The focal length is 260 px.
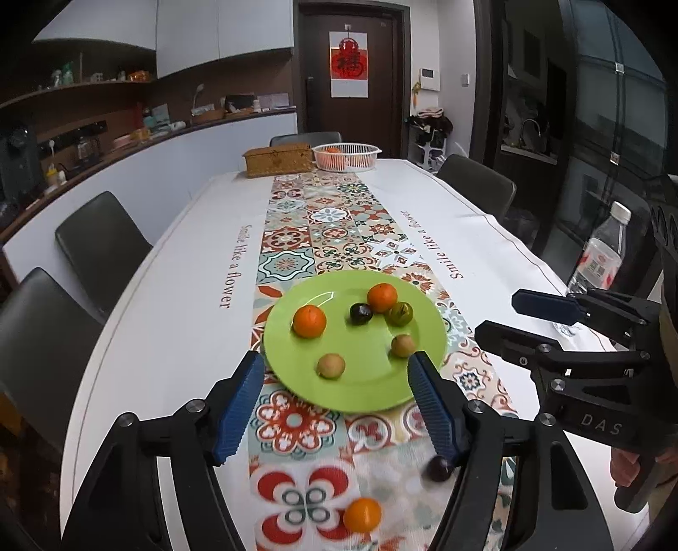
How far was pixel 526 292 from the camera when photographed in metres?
0.149

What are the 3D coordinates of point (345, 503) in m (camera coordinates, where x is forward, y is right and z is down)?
(0.170, 0.008, 0.187)

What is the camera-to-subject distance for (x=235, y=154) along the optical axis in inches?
62.82

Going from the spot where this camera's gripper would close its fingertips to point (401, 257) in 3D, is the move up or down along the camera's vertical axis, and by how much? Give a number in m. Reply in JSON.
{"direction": "up", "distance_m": 0.089}

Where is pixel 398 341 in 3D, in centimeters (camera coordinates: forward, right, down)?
(27.7, 6.9, 5.9)

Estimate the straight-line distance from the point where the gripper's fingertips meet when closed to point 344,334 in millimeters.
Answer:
187

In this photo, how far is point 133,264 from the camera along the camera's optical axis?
797mm

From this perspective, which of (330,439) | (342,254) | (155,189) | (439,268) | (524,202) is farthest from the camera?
(524,202)

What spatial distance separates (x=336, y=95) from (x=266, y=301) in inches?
86.83

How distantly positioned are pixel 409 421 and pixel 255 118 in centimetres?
191.3

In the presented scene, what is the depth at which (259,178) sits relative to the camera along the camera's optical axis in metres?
0.882

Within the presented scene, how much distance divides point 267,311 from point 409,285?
202mm

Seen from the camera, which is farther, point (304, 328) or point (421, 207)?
point (421, 207)

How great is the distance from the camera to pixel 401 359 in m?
0.283

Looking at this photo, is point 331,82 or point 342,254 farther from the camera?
point 331,82

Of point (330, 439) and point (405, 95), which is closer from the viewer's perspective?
point (330, 439)

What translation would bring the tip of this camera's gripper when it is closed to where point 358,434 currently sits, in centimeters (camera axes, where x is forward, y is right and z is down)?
(9.3, 2.2, 10.7)

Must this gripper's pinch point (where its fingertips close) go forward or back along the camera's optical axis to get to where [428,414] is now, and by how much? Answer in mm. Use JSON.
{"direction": "back", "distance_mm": 41}

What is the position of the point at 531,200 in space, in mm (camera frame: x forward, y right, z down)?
(1848, 1848, -824)

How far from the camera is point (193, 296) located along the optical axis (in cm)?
38.4

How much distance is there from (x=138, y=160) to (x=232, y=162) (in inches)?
30.12

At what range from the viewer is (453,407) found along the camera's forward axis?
78 millimetres

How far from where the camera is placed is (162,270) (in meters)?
0.449

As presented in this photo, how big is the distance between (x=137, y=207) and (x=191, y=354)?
46.58 inches

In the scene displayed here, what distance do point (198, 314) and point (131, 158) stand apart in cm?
122.4

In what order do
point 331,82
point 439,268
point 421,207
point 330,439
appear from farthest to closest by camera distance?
point 331,82, point 421,207, point 439,268, point 330,439

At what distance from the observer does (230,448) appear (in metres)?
0.073
